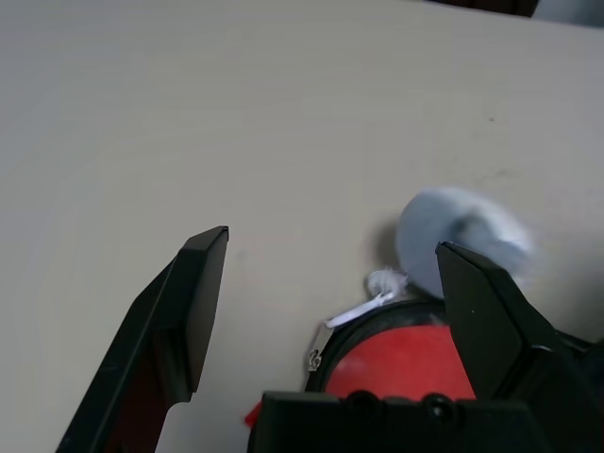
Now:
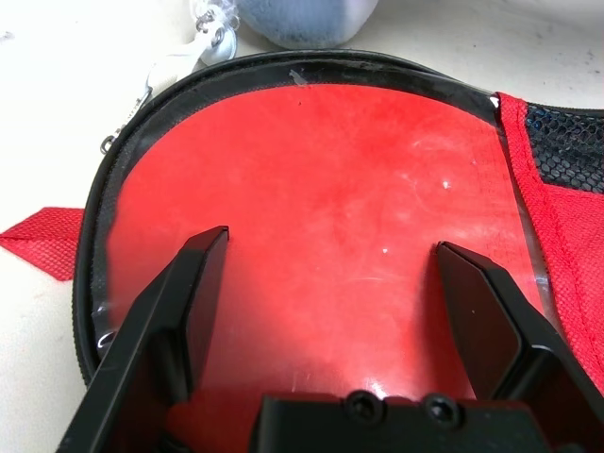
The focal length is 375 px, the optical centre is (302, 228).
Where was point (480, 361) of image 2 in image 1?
on the gripper
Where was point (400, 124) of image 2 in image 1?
hidden
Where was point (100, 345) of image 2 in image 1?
out of view
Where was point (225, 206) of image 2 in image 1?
hidden
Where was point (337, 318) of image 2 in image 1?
out of view
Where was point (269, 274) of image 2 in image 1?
out of view
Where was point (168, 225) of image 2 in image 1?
hidden
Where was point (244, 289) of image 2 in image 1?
out of view
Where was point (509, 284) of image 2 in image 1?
on the gripper
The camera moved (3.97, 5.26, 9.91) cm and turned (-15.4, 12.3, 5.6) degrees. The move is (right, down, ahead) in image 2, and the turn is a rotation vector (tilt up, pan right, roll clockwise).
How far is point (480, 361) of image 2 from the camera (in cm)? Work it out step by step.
Match in image 1: it moves with the camera, so can't triangulate
Estimated depth ≈ 9.3 cm
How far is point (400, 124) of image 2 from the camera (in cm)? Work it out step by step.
Match in image 1: hidden, so can't triangulate
Estimated depth ≈ 14.4 cm
